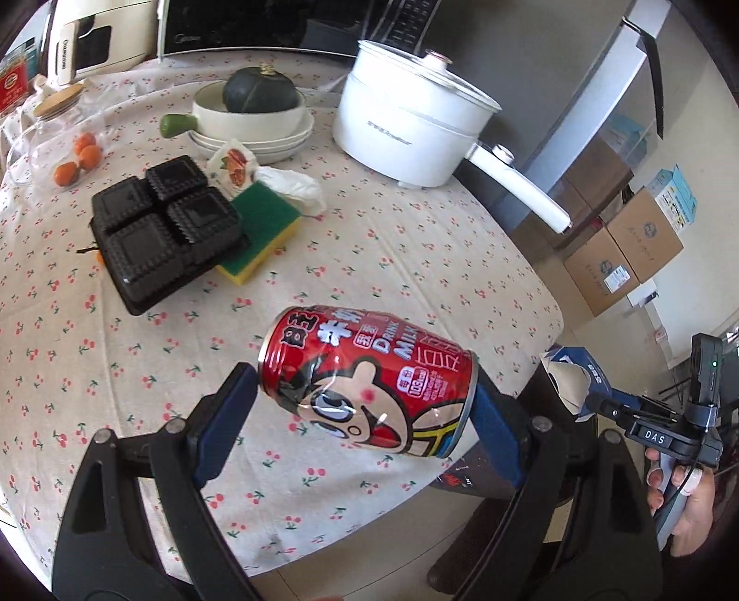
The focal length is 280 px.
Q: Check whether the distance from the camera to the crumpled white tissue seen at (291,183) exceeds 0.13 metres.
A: yes
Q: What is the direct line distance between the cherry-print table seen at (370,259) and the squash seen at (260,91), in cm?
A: 24.3 centimetres
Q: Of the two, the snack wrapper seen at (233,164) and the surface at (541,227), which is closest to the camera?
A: the snack wrapper seen at (233,164)
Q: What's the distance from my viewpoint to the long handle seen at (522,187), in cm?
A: 36.7 centimetres
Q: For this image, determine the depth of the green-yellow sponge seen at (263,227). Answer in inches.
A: 9.2 inches
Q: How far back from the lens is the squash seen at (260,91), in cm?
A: 26.2 centimetres
